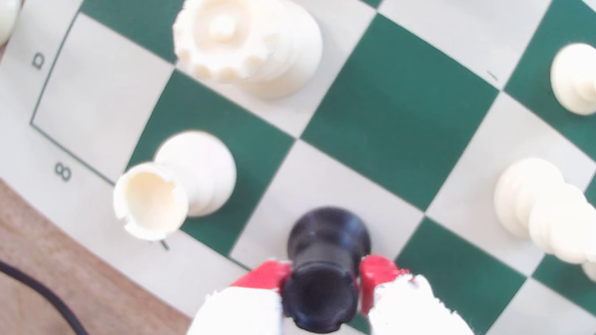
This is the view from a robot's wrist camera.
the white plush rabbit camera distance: not in the image
white rook (x, y): [171, 187]
